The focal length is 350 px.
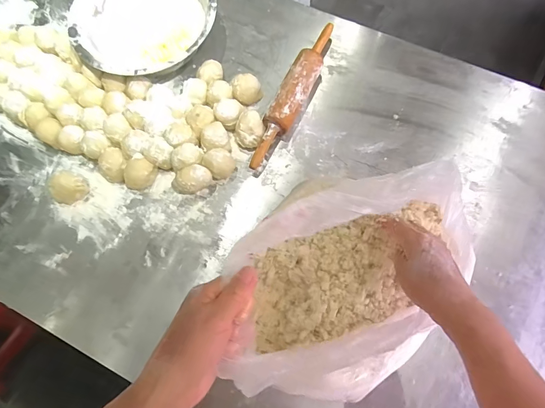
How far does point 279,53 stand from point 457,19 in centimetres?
143.6

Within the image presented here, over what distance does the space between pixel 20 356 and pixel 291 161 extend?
1288 mm

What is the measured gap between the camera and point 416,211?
0.504 meters

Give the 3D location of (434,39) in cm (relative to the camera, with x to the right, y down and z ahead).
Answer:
(78.1, -79.4, 168.3)

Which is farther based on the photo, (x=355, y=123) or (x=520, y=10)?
(x=520, y=10)

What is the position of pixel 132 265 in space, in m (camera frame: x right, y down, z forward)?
(-0.243, 0.107, 0.609)

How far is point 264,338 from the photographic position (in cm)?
48.6

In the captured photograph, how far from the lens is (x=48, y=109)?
0.660 meters

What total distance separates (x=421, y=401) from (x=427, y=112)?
50.5 centimetres

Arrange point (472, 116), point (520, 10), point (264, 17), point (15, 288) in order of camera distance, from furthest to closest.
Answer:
point (520, 10) → point (264, 17) → point (472, 116) → point (15, 288)

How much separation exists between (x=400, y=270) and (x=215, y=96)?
1.471 ft

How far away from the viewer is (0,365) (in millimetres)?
1223

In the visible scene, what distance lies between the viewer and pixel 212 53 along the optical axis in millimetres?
735

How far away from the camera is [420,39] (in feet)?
5.588

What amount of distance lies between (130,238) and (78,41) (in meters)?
0.391

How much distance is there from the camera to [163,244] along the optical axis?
0.618m

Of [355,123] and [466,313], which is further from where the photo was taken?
[355,123]

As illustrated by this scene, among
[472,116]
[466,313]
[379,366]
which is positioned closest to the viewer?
[466,313]

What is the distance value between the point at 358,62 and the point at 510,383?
2.020 feet

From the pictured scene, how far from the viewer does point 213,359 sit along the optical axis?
301mm

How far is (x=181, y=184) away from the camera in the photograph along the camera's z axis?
23.43 inches

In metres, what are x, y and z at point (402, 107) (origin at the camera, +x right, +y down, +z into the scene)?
(0.254, -0.188, 0.683)
